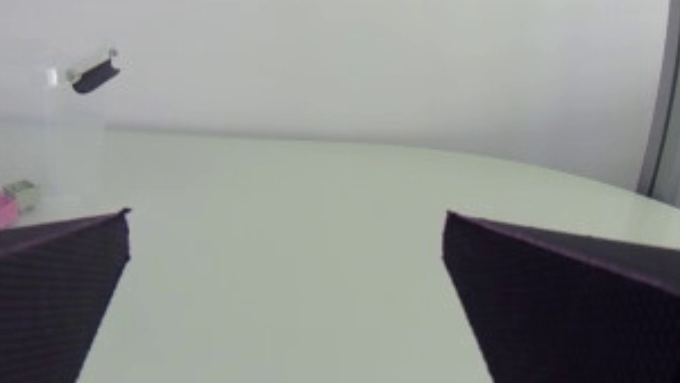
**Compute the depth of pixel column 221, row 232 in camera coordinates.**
51 cm

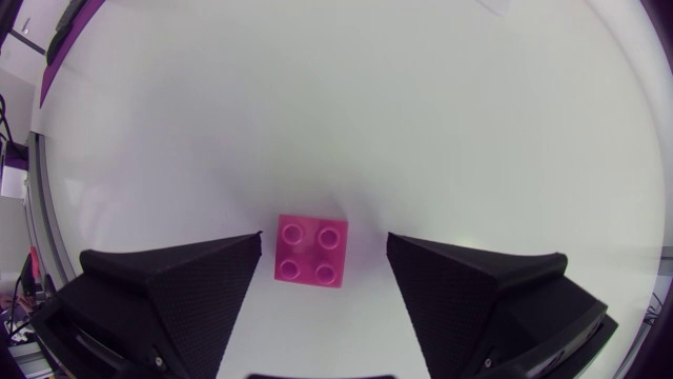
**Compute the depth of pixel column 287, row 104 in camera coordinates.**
13 cm

